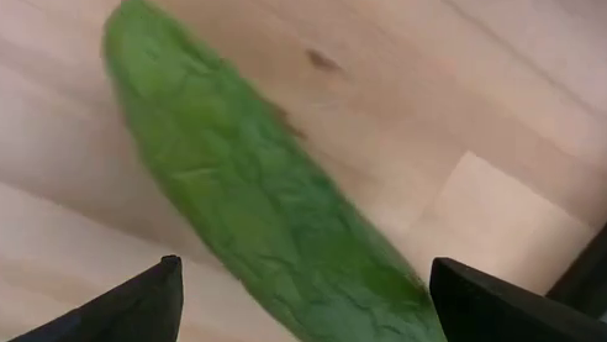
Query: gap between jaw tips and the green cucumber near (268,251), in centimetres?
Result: 2.0 centimetres
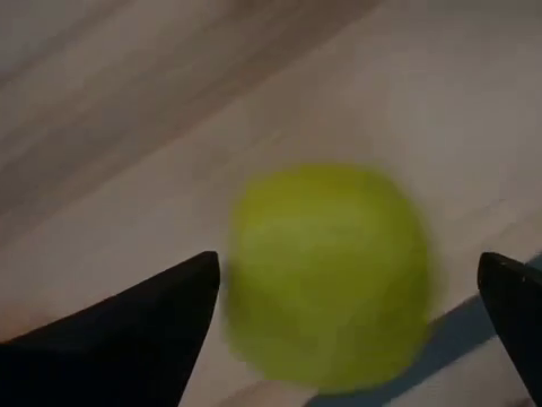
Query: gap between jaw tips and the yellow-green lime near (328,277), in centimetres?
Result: 1.0 centimetres
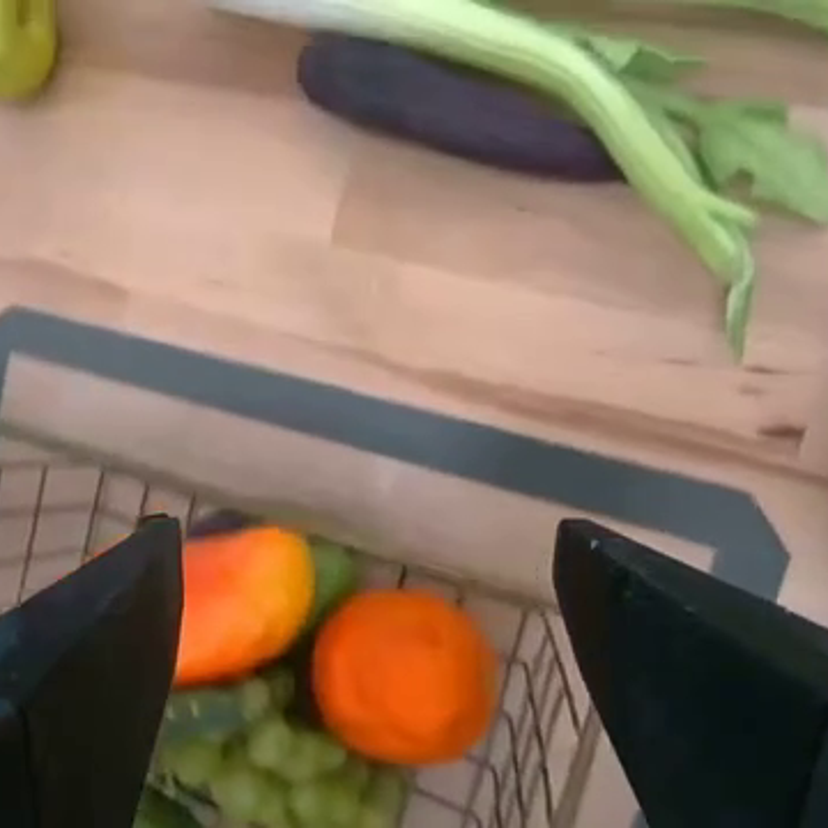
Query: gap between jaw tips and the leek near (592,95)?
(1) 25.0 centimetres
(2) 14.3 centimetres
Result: (1)
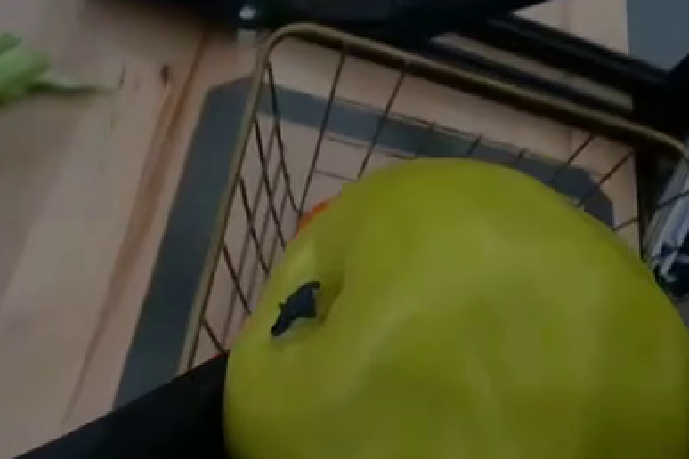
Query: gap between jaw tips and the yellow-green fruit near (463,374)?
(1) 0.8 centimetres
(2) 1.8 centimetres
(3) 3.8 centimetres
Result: (3)
